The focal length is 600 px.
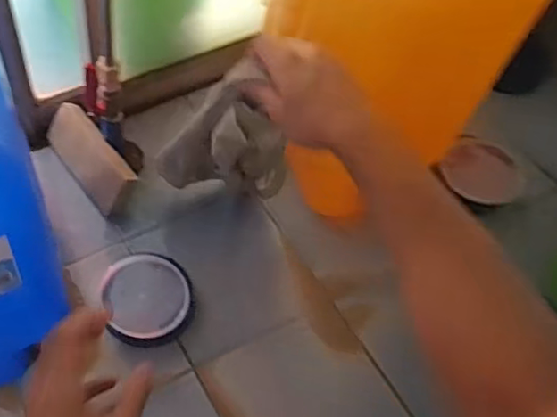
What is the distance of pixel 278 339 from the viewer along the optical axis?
74.0 cm

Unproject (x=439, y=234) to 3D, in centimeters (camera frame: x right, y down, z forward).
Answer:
(10.6, 2.0, 44.8)

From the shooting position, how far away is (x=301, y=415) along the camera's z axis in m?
0.699

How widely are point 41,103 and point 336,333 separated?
0.516 metres

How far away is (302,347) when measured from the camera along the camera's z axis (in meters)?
0.738

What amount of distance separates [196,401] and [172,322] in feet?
0.324

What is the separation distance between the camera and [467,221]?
0.447m

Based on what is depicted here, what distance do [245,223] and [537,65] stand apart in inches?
21.99

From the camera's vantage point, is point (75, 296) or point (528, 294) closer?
point (528, 294)

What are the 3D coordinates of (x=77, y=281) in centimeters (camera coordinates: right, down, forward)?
(-26.7, 9.6, 74.8)

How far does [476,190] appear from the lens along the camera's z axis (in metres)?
0.868

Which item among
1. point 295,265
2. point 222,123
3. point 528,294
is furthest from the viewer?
point 295,265

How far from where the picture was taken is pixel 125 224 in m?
0.813

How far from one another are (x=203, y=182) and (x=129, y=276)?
0.622 ft

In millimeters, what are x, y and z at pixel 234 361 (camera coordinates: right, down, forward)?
(-57, 188, 724)

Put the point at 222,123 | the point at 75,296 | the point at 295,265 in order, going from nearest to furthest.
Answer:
the point at 222,123, the point at 75,296, the point at 295,265

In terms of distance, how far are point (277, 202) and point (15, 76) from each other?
1.363 ft

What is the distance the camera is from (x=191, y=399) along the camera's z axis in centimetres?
67.8

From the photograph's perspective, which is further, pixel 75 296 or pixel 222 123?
pixel 75 296

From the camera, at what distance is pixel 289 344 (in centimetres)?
73.8

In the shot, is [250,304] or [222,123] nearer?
[222,123]

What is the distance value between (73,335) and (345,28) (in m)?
0.429

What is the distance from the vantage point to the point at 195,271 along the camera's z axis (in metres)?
0.788
